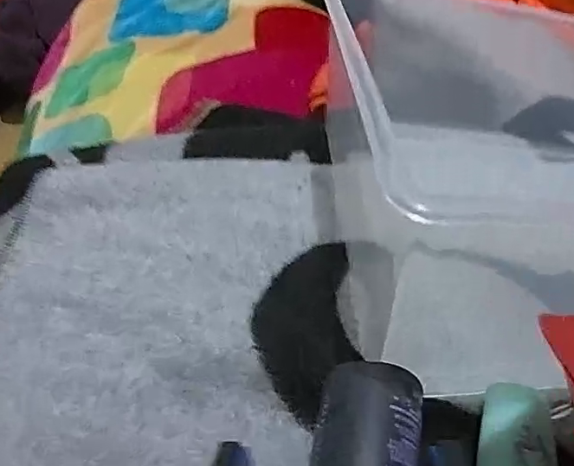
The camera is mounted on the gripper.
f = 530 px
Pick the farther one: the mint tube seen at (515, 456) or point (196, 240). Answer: Point (196, 240).
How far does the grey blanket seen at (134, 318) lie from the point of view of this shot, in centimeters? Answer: 16.1 centimeters.
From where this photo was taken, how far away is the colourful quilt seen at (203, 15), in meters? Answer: 0.533 meters.
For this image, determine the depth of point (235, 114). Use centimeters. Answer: 37.1 centimeters.
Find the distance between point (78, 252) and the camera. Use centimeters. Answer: 18.1 centimeters.
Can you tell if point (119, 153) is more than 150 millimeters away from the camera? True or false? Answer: True.
